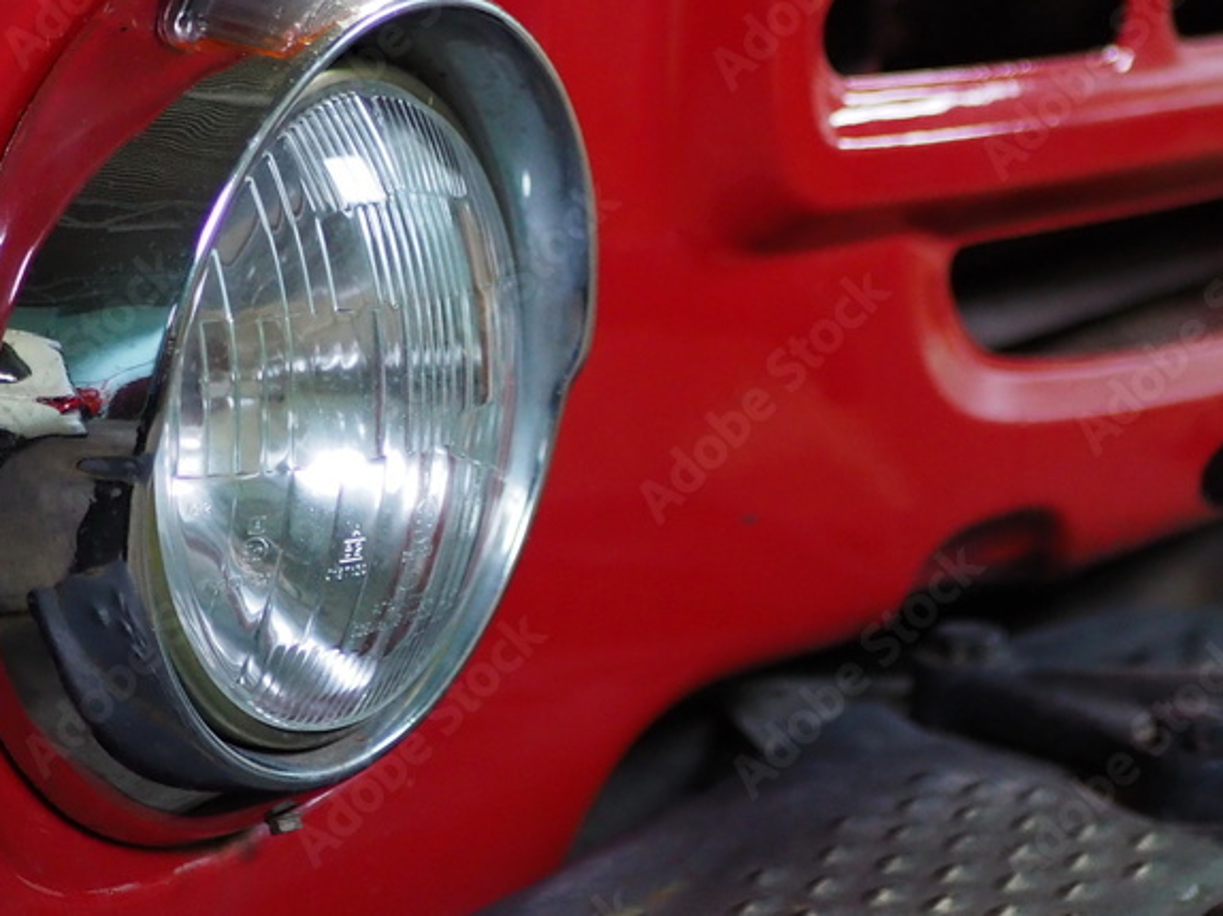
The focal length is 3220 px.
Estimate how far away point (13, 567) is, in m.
0.770
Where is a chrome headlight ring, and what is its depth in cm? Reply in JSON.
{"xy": [258, 375], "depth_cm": 78.9}
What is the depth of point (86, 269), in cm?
76.3
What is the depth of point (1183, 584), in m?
1.290
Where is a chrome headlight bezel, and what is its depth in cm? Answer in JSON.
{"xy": [99, 491], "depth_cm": 75.9}
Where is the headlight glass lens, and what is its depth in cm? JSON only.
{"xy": [337, 414], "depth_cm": 80.4}
